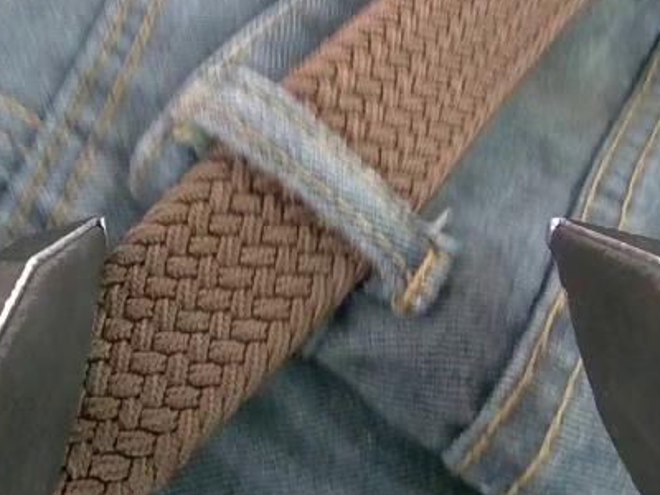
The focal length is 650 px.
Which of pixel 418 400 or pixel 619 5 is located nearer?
pixel 418 400

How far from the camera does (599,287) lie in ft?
0.301

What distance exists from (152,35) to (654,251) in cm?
8.9

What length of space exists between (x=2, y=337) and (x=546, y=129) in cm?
11.9

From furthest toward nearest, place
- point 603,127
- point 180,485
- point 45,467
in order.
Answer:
point 603,127, point 180,485, point 45,467

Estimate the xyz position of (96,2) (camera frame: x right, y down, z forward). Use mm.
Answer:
(-43, -46, 115)

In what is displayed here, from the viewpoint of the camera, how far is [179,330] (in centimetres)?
9.6

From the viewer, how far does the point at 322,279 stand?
0.104m

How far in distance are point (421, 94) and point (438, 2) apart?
20 millimetres

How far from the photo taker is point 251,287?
3.95 inches

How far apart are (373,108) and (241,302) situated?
40 mm

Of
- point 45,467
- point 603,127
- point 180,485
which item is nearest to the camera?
point 45,467

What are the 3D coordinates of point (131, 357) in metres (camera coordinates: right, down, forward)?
(-0.029, 0.016, 0.094)

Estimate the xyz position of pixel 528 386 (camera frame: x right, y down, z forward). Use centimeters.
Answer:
(3.2, 2.3, 11.1)

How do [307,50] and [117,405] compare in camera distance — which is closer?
[117,405]

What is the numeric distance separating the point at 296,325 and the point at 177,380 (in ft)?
0.065

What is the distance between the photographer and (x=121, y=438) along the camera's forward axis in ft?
0.298

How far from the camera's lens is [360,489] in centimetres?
10.5

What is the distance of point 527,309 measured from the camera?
11.7 cm

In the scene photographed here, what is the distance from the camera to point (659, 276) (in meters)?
0.079

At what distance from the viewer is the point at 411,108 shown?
0.380ft

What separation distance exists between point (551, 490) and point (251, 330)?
5.3cm

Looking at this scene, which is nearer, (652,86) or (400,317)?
(400,317)
